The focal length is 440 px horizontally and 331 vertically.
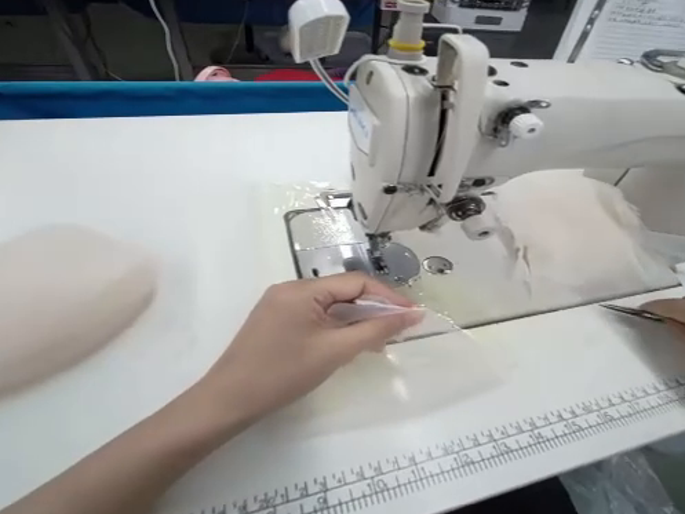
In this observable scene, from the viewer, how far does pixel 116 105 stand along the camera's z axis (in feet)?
2.036

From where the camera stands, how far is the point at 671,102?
0.212 metres

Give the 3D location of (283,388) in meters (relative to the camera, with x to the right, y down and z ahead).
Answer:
(-0.026, 0.082, 0.233)

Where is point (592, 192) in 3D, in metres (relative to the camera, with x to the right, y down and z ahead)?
(0.263, -0.089, 0.423)

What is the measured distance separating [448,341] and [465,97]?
0.227m

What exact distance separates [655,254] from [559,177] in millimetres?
146

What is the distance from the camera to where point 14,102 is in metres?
0.609

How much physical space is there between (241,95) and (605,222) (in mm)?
536

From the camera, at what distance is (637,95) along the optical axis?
20.8 centimetres

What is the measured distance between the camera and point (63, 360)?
29.9cm

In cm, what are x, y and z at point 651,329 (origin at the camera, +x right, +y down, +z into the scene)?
(24.1, 7.5, 32.6)

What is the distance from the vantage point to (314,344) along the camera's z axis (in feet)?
0.779

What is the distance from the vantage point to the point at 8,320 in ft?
0.982

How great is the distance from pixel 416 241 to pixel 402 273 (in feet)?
0.152

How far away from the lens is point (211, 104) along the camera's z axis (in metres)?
0.624

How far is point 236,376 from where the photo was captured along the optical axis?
23.1 centimetres
